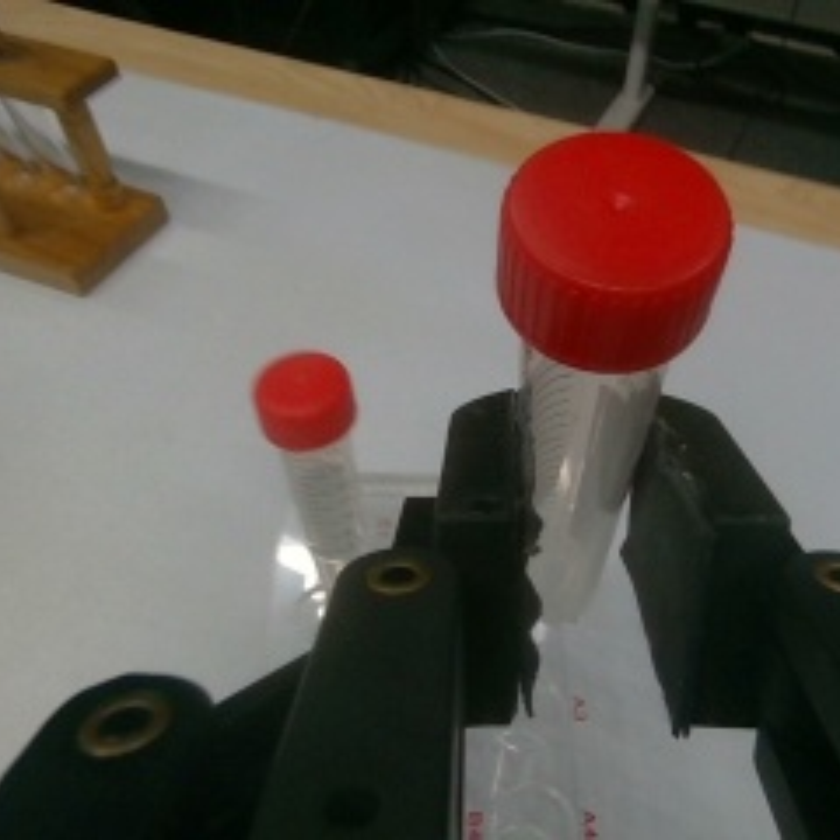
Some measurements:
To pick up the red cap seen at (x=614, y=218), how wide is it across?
17 mm
